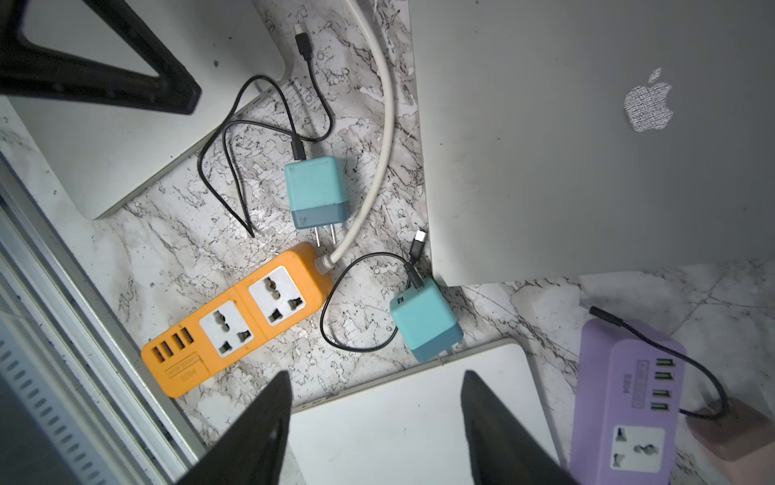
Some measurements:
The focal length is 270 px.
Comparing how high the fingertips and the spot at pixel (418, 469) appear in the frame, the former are higher.
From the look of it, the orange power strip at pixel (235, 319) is 20.9 cm from the camera.
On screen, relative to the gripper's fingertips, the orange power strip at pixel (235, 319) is higher.
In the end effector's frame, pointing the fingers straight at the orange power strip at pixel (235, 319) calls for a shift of 11.2 cm to the left and 5.9 cm down.
